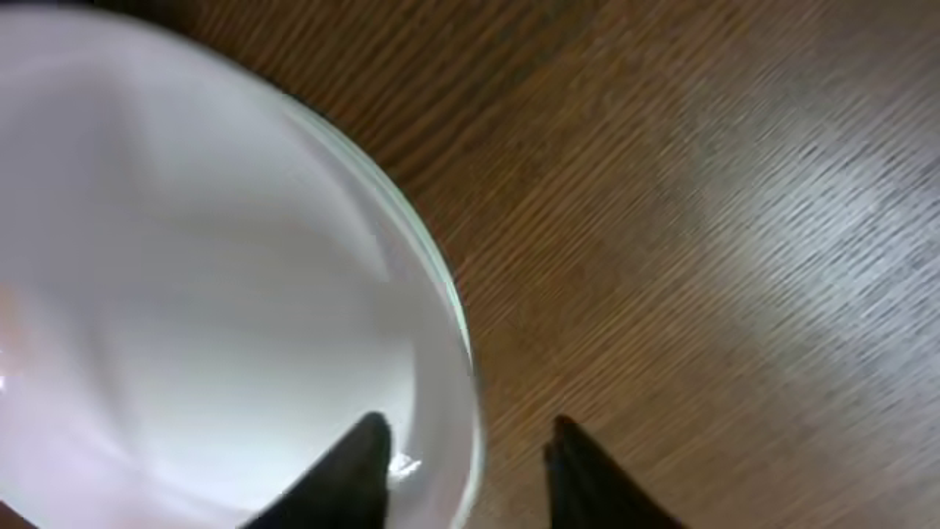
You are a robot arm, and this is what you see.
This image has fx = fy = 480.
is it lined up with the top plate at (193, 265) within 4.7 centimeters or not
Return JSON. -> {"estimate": false}
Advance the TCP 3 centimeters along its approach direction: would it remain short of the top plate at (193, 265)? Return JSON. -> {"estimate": true}
